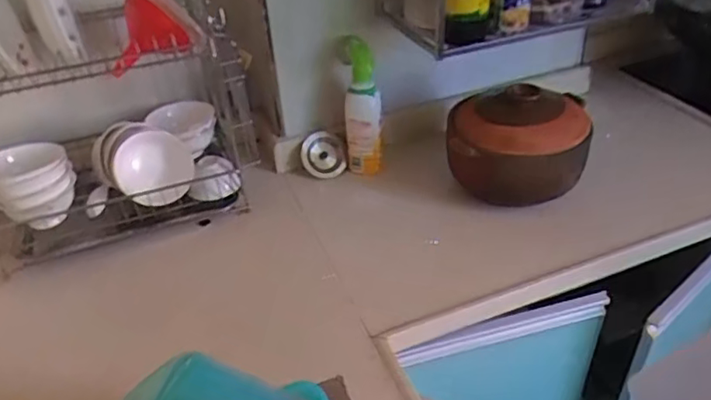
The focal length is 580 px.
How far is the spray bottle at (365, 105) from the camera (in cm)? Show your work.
Opposite edges: (359, 37), (362, 175)
True size ~ 24.3 cm
Apparent size = sqrt((362 - 359)**2 + (175 - 37)**2) = 138 px
Depth = focal length * true size / apparent size = 580 * 24.3 / 138 = 102.1 cm
